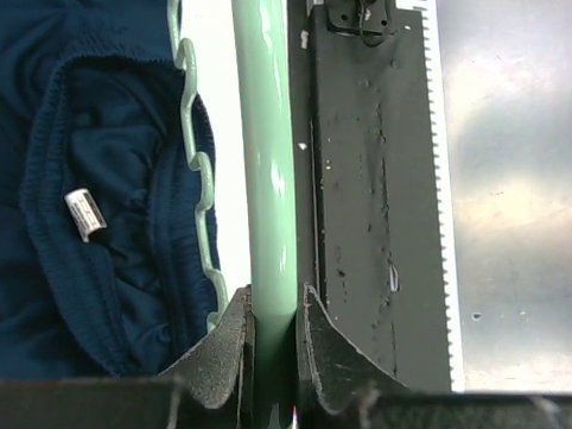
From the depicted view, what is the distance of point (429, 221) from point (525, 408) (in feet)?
1.35

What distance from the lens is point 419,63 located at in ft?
1.51

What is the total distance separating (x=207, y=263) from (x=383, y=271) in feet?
0.54

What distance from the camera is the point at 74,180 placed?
12.82 inches

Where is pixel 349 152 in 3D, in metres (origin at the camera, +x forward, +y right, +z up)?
(0.424, 0.057, 0.055)

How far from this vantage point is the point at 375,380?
77 mm

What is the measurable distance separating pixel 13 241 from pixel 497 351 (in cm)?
40.8

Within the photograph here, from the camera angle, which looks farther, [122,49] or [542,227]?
[542,227]

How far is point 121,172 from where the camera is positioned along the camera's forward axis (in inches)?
13.21

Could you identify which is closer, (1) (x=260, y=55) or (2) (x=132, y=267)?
(1) (x=260, y=55)

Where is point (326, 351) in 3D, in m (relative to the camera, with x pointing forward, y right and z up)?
(0.092, 0.008, -0.028)

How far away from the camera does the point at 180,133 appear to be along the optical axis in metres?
0.36

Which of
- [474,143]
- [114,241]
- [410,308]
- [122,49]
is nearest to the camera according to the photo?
[122,49]

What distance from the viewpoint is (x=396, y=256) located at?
1.360 feet

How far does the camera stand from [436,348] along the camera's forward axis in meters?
0.41

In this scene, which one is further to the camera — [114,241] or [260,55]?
[114,241]

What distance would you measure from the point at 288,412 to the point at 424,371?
1.059 feet

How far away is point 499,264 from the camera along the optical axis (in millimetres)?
440

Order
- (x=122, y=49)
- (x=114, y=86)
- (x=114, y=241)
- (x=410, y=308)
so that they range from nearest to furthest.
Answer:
(x=122, y=49) → (x=114, y=241) → (x=114, y=86) → (x=410, y=308)

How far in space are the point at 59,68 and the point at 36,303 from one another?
150mm

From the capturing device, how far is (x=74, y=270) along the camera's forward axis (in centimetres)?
29.2

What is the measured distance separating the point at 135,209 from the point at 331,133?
18.9cm

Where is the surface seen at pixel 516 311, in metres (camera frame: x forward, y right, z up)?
(0.435, 0.219, -0.092)
